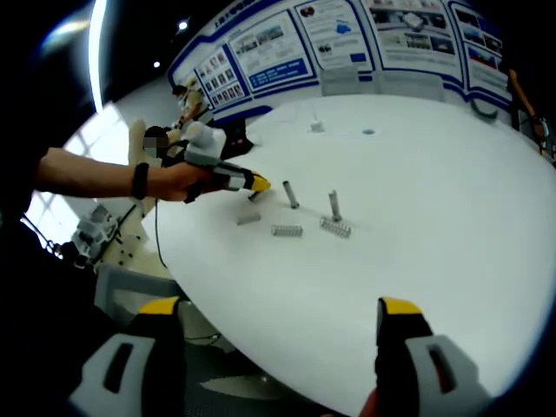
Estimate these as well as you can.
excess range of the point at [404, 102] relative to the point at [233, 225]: 8.4 in
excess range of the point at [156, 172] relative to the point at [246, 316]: 1.6 in
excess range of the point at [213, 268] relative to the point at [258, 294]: 2.4 in
